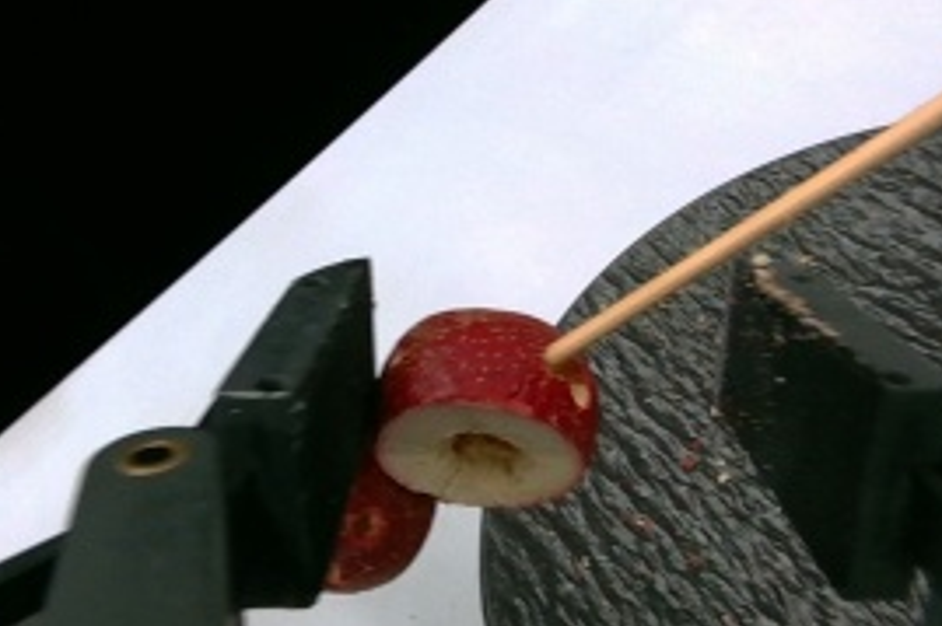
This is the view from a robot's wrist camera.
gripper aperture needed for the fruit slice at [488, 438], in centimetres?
2.7cm
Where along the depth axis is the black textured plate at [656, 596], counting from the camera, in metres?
0.176m
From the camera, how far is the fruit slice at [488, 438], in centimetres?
9.7cm
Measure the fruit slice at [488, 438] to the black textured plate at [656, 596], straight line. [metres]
0.102m
